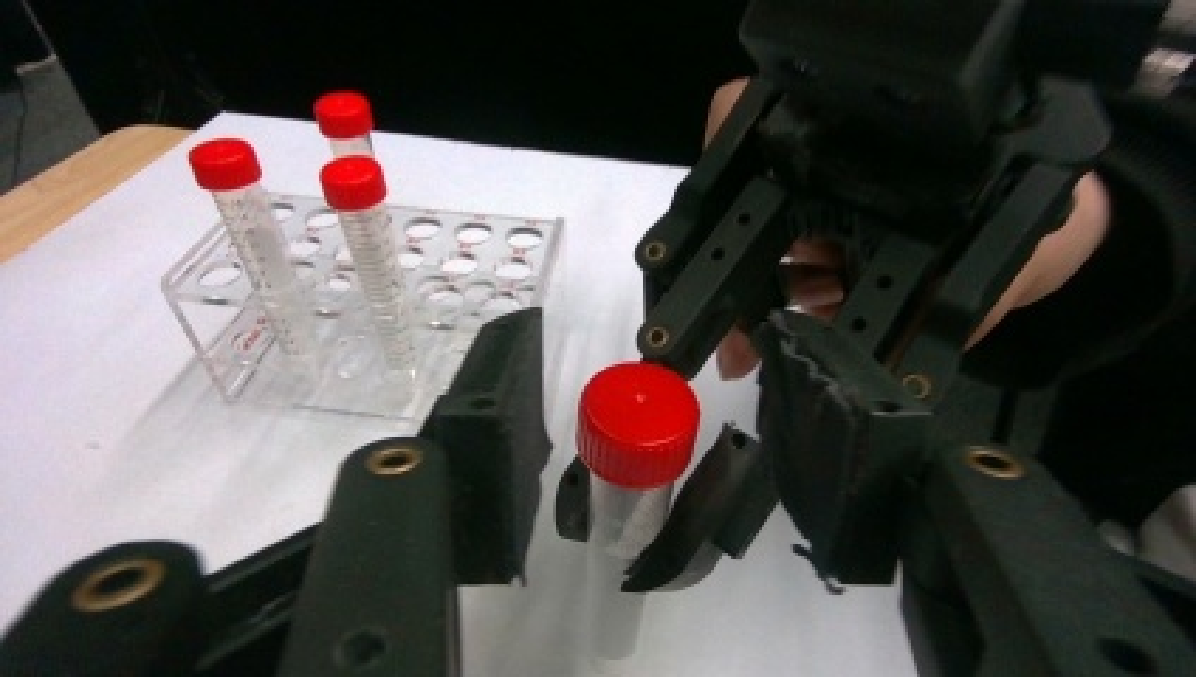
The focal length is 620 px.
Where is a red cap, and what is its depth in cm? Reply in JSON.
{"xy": [636, 416], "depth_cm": 10.3}
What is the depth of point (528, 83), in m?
0.930
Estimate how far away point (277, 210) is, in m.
0.294
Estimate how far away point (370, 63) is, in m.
1.039
